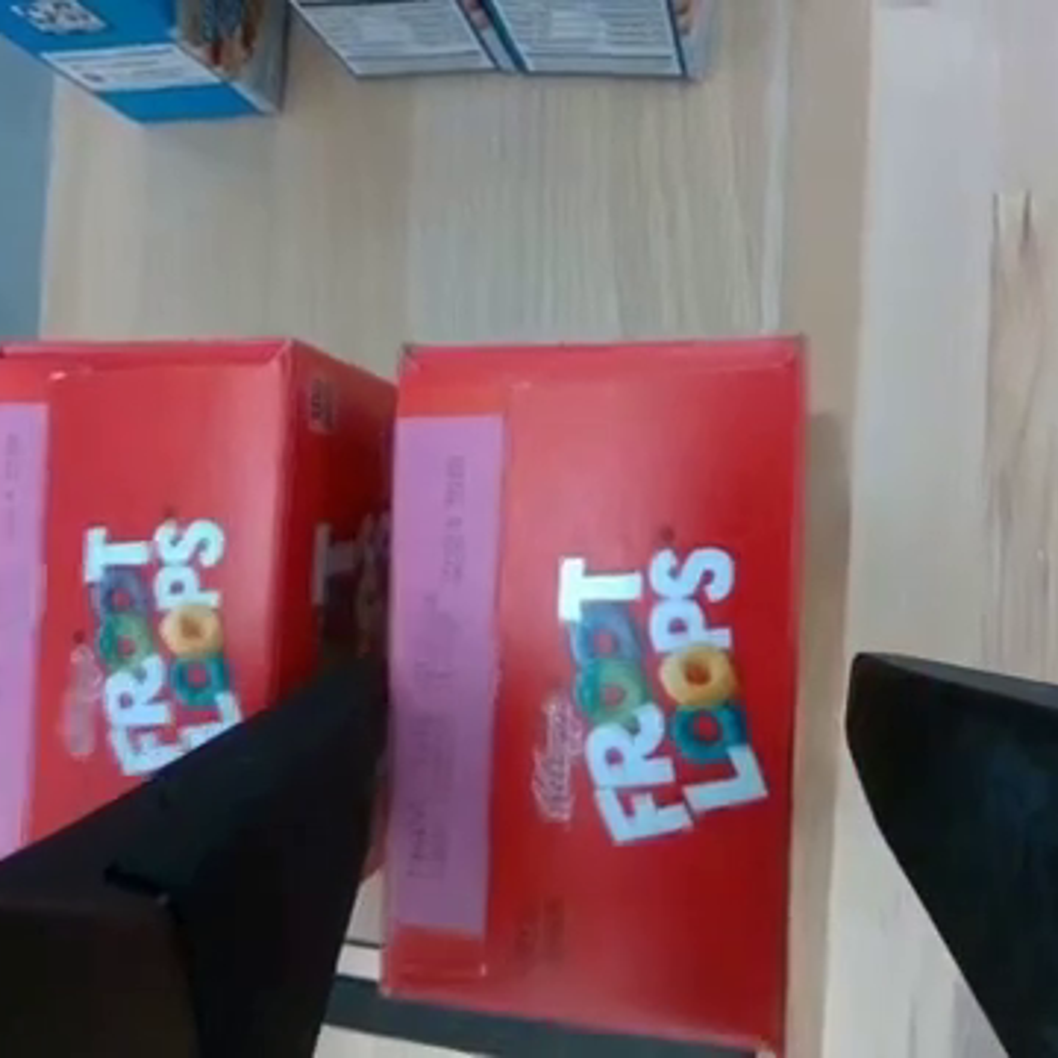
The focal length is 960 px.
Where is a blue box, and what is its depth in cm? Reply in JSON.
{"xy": [180, 60], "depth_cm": 21.5}
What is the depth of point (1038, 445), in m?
0.330
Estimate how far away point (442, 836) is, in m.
0.101
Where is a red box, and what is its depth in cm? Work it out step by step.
Position in the image: (598, 459)
Edge pixels: (391, 681), (793, 694)
Span in the image = √((793 - 391)² + (694 - 681)²) = 402 px
Real span ≈ 4.2 cm
Depth = focal length · real span / span in the image = 960 · 4.2 / 402 = 10.0 cm
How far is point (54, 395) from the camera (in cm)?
11.4
